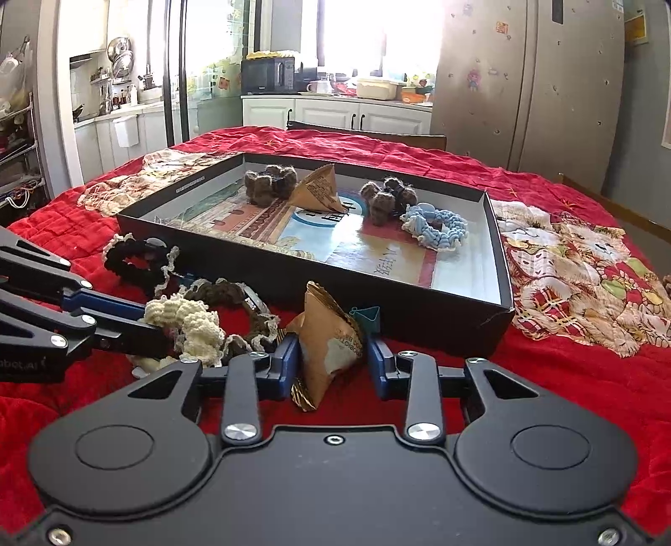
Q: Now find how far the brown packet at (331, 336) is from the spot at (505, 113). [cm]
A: 142.5
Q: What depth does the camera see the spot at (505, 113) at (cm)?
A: 111.7
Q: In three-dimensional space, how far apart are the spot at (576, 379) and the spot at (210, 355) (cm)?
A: 22.5
